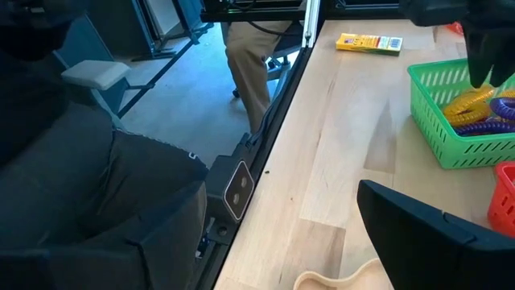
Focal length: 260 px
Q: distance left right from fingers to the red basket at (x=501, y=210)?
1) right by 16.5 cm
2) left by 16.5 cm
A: 1)
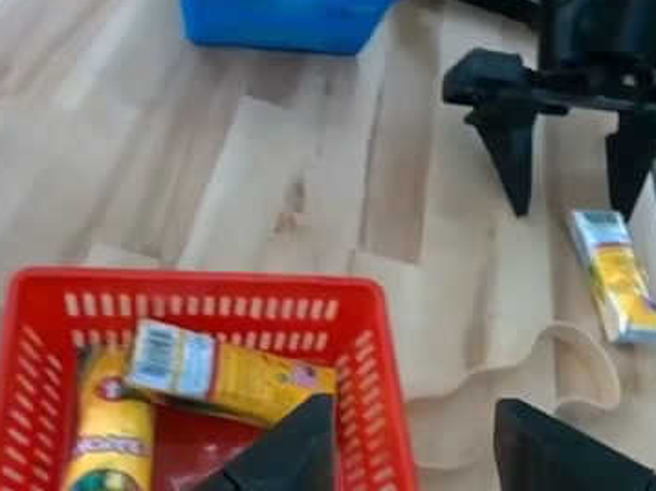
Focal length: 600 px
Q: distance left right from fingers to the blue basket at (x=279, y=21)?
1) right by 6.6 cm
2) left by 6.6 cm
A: 2)
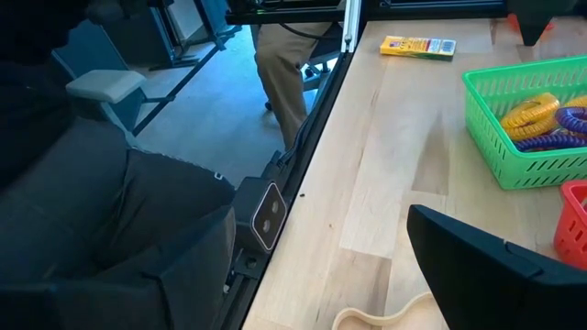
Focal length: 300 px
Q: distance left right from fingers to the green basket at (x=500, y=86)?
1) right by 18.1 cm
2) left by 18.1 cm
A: 1)
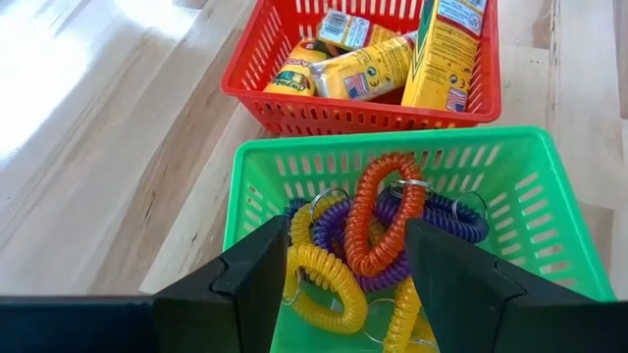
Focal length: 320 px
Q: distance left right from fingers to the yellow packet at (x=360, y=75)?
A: right by 1.6 cm
